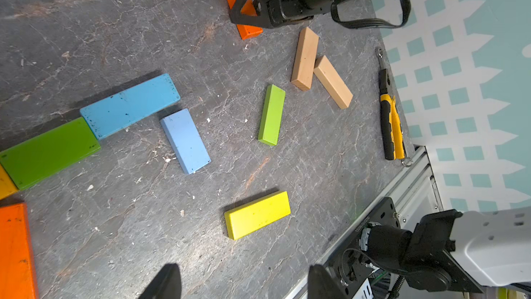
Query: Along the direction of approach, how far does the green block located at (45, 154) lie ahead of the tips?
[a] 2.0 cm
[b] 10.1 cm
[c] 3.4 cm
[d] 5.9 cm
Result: b
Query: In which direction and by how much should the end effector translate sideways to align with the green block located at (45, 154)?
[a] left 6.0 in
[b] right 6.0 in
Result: a
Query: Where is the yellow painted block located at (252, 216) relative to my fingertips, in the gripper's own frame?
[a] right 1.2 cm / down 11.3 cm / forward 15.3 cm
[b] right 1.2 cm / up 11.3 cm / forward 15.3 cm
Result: a
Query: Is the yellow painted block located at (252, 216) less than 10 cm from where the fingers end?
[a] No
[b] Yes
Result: a
